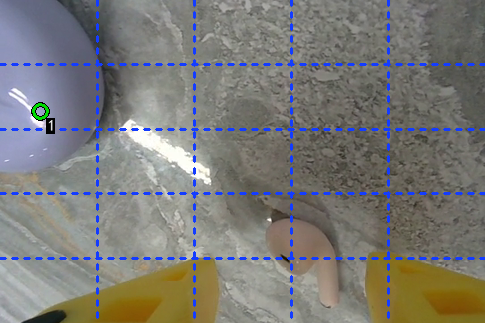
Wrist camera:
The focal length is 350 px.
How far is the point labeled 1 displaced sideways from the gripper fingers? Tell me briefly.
Something like 5.8 cm left.
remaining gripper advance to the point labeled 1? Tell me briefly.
The point labeled 1: 0.6 cm.
